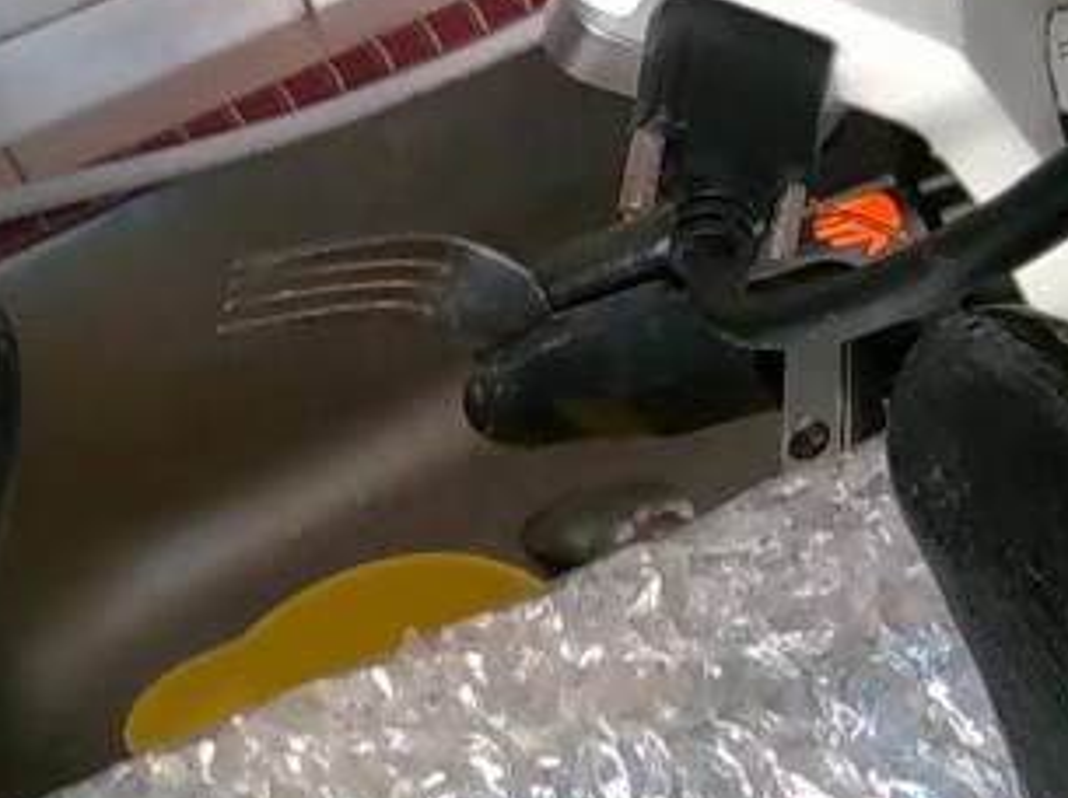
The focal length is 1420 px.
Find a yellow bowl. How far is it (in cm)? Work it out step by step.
Location: (351, 617)
Edges: (131, 712), (489, 561)
Size in pixels = √((489 - 131)² + (712 - 561)²) = 389 px
True size ≈ 10.7 cm
Distance = focal length × true size / size in pixels = 1420 × 10.7 / 389 = 39.1 cm
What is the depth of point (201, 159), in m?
0.467
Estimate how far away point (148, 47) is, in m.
0.543
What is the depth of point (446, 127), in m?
0.497
